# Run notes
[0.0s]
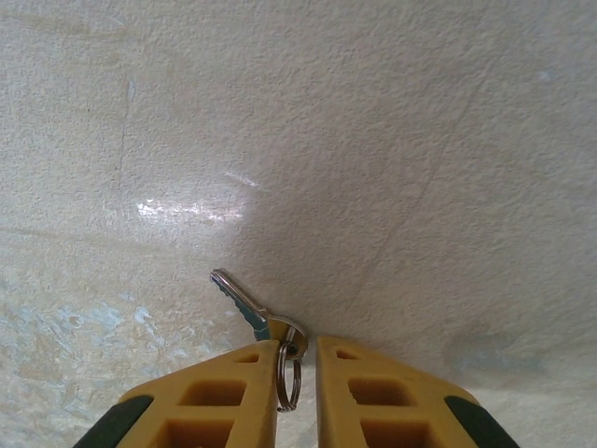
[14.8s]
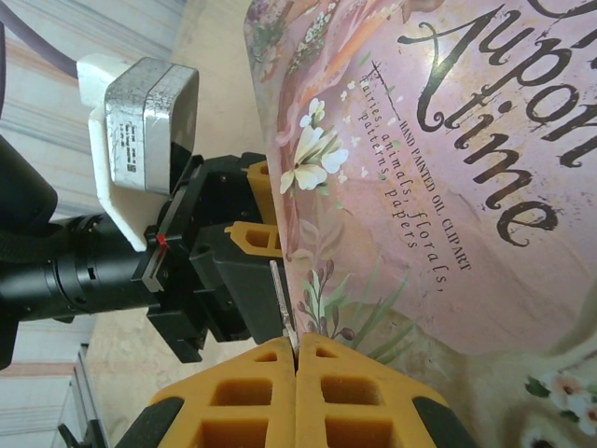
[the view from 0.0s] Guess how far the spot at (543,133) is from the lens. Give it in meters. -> 0.060 meters
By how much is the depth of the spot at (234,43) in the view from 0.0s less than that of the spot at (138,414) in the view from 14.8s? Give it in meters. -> 0.351 meters
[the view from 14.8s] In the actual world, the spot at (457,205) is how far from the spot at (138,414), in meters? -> 0.455 meters
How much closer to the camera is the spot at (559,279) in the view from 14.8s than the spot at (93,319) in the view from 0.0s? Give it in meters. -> 0.039 meters
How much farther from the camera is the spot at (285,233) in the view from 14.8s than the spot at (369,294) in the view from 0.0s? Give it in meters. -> 0.048 meters
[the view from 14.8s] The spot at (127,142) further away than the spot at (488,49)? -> yes
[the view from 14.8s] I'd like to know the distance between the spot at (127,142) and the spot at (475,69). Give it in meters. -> 0.114 meters
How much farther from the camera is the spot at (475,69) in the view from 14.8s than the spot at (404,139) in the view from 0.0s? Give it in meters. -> 0.021 meters
